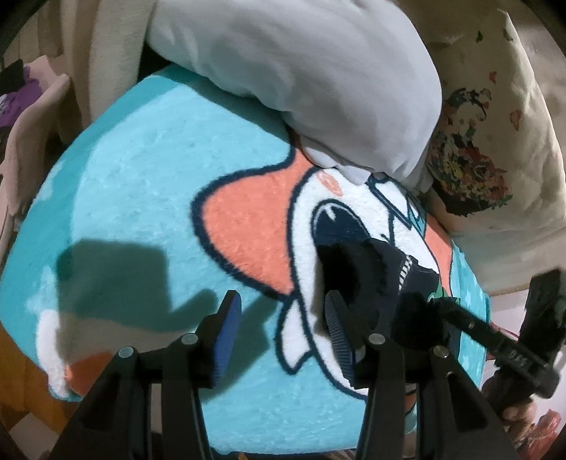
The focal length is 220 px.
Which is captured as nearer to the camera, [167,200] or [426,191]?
[167,200]

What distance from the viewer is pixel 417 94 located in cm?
16.1

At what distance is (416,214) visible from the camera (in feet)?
1.07

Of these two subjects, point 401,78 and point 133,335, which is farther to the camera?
point 401,78

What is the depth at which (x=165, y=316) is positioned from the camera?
11.9 centimetres

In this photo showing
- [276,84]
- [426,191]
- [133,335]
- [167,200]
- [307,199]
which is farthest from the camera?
[426,191]

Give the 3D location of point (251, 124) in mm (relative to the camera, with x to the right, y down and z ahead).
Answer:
(-32, -107, 208)

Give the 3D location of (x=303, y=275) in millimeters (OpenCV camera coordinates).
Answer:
(17, 37, 181)

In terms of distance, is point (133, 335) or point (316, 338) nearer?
point (133, 335)

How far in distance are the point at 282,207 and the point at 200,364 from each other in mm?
149

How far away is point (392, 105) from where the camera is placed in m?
0.17

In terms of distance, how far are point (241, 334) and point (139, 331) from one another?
7.0 centimetres

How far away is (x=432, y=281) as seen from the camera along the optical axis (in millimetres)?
260

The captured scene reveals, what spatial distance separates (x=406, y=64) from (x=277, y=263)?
21.7 centimetres

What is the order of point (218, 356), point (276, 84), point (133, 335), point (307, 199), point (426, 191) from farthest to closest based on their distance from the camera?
1. point (426, 191)
2. point (307, 199)
3. point (276, 84)
4. point (133, 335)
5. point (218, 356)

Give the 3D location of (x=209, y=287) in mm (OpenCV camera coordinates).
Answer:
(-49, 38, 140)

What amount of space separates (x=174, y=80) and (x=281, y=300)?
23.8cm

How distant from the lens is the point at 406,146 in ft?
0.70

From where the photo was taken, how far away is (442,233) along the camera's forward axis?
37.7cm

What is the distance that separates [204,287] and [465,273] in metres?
0.58

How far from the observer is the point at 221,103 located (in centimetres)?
19.7

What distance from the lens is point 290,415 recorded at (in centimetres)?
13.5

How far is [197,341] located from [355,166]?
0.25 m
